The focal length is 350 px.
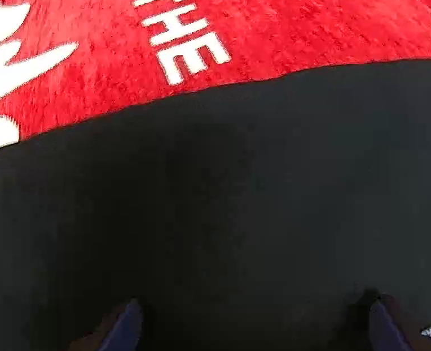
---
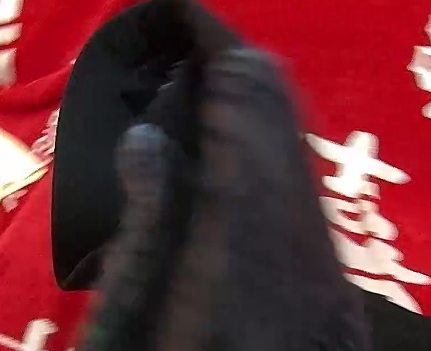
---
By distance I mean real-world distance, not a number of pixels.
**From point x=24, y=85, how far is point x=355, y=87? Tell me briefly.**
Just about 49.2 centimetres.

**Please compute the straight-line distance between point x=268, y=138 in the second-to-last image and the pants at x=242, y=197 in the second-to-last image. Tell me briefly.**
About 2.4 centimetres apart.

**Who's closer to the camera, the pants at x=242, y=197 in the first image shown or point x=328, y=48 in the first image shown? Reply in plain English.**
The pants at x=242, y=197 in the first image shown, by the look of it.

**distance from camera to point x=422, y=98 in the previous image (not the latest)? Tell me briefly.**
The depth is 12.9 centimetres.

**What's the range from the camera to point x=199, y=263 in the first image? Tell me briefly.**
Around 10.9 centimetres.

